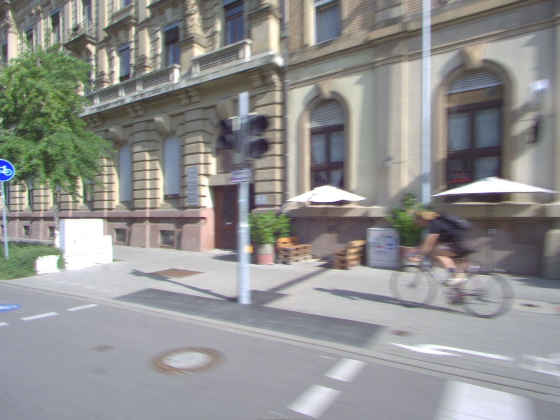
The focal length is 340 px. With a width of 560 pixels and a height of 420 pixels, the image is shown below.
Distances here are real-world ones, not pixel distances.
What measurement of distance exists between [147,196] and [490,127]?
519 inches

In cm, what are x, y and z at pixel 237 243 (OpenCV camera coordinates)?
(-165, 125, 1340)

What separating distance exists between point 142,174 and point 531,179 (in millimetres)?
14225

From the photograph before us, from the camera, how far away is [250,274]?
28.7ft

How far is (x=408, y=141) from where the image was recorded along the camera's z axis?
9.55m

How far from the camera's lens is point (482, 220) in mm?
8593

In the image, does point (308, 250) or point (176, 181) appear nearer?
point (308, 250)

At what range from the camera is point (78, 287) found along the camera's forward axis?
754cm

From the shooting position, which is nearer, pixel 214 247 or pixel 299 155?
pixel 299 155

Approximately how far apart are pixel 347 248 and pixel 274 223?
7.85 feet

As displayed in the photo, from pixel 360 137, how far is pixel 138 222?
1075cm

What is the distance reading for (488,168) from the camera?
8834 mm

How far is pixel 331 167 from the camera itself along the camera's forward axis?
10987 millimetres

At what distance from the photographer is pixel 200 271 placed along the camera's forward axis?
946 cm

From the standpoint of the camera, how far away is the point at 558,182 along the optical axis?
7.83 m

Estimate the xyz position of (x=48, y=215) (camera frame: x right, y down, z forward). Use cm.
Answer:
(-1409, 35, 2074)

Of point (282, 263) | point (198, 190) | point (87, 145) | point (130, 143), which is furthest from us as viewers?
point (130, 143)

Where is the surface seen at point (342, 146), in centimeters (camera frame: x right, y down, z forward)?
(200, -195, 1102)

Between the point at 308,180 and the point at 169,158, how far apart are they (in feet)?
23.8

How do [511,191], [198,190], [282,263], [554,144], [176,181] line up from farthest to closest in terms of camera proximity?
[176,181], [198,190], [282,263], [554,144], [511,191]

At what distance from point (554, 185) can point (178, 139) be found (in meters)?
13.1

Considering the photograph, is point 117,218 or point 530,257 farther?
point 117,218

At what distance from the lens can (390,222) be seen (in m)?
9.72
